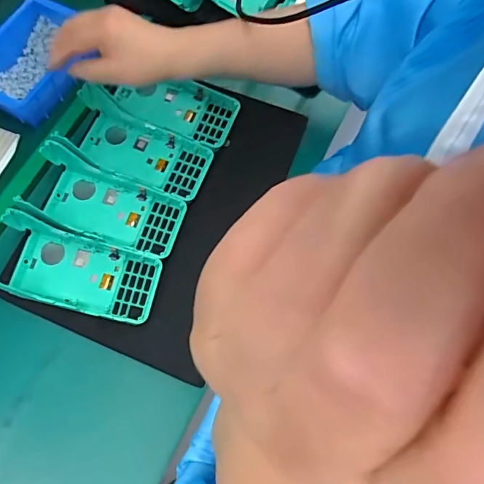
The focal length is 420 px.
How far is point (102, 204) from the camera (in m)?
0.439
